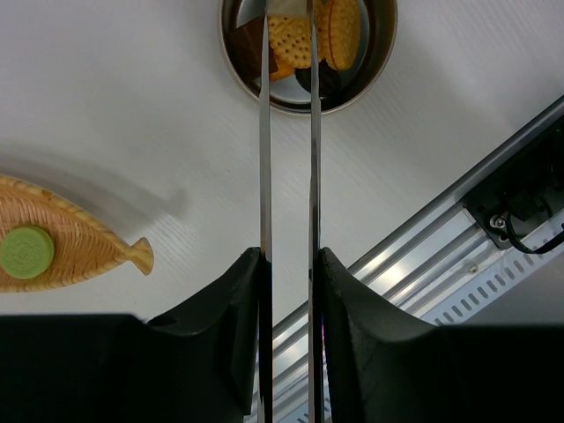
The separation between the fingertips and the aluminium rail at 494,255 measures 28 cm.
The gripper's remaining advance to be level with the food at 290,40 is 15 cm.
With respect to the gripper tips, the lateral displacement of the tin at 386,53 is 6 cm right.
From the lens, the tin at 386,53 is about 22 cm away.
